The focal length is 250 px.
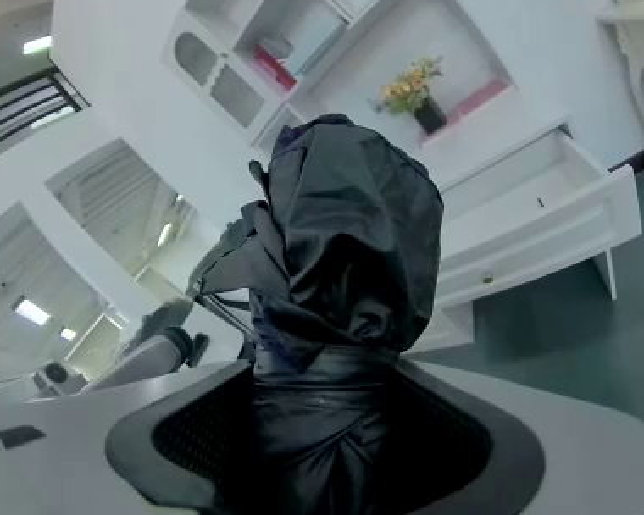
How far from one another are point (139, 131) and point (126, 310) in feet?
4.22

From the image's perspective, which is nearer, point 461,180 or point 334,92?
point 461,180

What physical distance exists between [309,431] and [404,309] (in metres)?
0.06

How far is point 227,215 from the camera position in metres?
1.85

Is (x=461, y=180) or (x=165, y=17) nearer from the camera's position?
(x=461, y=180)

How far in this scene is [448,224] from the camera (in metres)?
0.68

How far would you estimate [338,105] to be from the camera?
1048mm

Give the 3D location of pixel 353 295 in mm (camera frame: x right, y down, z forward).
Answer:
(11, 14, 92)

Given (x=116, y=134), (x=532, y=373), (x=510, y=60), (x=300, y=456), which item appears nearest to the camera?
(x=300, y=456)

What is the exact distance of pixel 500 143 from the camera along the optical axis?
733mm

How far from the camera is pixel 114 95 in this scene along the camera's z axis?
1.38 metres

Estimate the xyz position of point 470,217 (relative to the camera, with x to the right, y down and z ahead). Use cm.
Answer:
(40.0, -10.2, 62.4)

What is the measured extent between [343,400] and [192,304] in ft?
3.91

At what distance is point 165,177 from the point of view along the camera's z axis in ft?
5.91

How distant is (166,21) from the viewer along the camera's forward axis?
3.040 ft

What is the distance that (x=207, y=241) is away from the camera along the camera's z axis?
13.691ft

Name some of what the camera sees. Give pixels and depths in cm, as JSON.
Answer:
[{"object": "open drawer", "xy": [555, 207], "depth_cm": 30.8}, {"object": "folded umbrella", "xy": [348, 243], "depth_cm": 8.9}]

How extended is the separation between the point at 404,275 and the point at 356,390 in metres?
0.05
